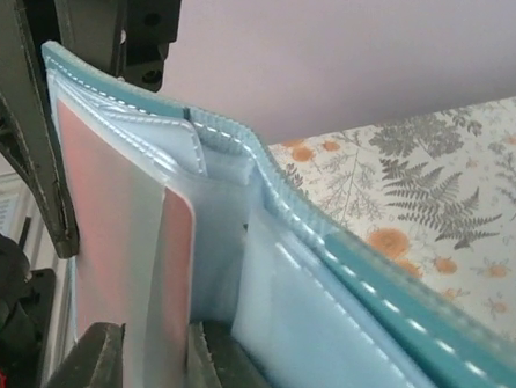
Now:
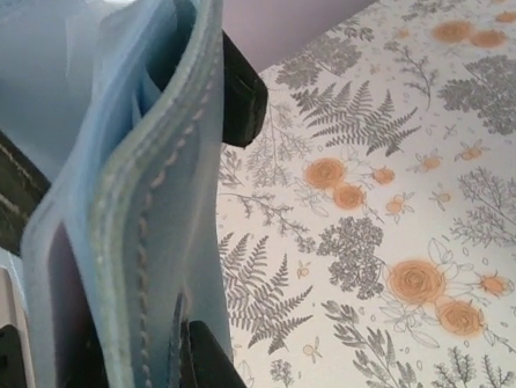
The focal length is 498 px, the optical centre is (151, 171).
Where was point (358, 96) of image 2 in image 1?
[445, 183]
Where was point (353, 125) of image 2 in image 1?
[431, 208]
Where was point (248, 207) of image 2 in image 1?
hidden
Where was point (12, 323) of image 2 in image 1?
[52, 268]
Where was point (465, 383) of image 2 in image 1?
out of view
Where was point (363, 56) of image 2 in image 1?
[464, 147]
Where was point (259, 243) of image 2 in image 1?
hidden
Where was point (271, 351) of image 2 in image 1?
hidden
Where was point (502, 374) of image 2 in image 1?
out of view
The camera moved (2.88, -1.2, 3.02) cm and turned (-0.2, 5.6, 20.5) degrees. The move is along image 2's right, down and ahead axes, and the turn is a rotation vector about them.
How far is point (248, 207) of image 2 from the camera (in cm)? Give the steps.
Match in image 1: hidden, so can't triangulate
Estimated depth ≈ 53.1 cm
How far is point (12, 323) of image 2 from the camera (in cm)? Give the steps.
Match in image 1: (52, 268)
Lens distortion: small
Without the rotation = (52, 268) rotated by (0.2, -5.6, -20.5) degrees = (43, 306)
Disparity in x = 43 − 12 = 31 px
Pixels from centre = 43 − 151 = -108 px
Depth = (focal length × move right − pixels from centre × move ahead) / disparity = (498 × 2.88 − (-108) × 3.02) / 31 = (1434.24 − (-326.16)) / 31 = 1760.4 / 31 = 56.8 cm
